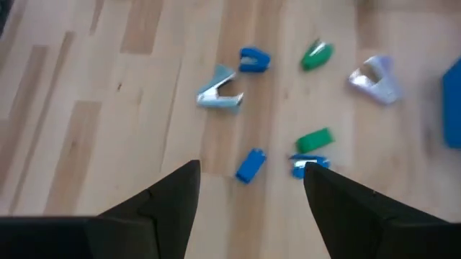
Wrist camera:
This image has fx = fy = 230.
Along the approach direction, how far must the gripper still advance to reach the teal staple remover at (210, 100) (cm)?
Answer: Approximately 17.3 cm.
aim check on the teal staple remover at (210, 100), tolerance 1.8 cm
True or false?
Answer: False.
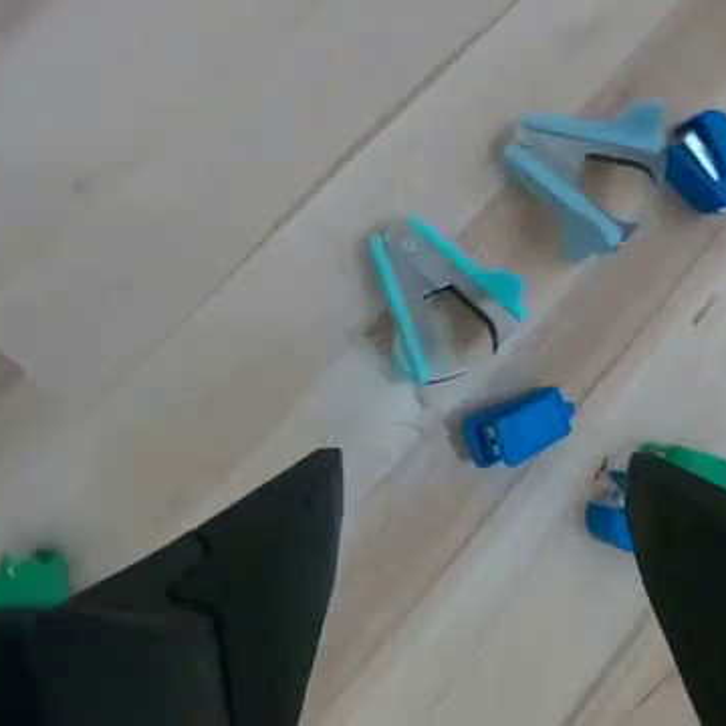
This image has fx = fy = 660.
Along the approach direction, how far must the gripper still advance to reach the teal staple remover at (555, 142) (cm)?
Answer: Approximately 14.9 cm.
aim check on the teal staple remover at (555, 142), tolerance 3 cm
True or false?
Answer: False.
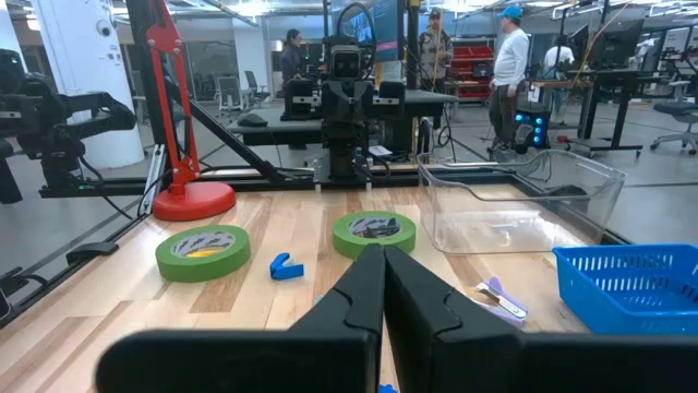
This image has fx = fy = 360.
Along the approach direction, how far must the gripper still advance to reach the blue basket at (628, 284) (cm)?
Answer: Approximately 23.6 cm.
